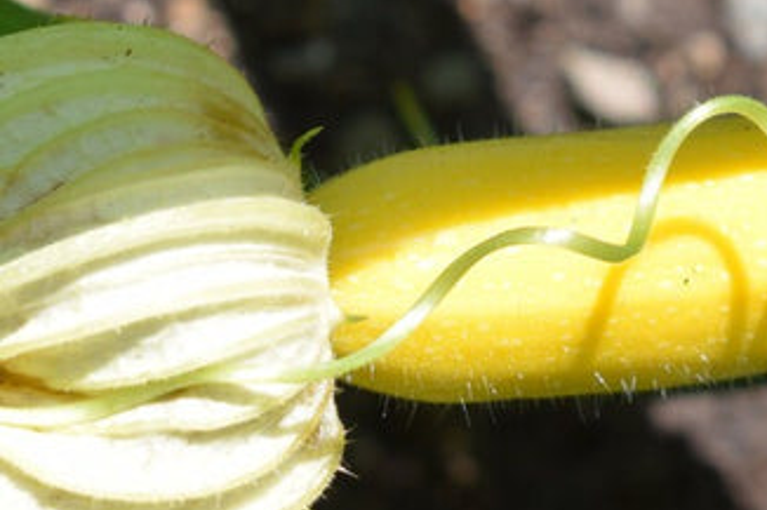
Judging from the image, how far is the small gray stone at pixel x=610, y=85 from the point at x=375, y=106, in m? Straight line: 0.030m.
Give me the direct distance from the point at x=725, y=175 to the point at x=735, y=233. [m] 0.006m or so.
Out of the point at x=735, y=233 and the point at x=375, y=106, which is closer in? The point at x=735, y=233 is nearer the lens.
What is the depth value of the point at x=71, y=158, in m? Close to 0.330m.
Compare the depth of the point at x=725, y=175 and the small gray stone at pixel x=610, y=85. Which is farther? The small gray stone at pixel x=610, y=85 is the farther one.
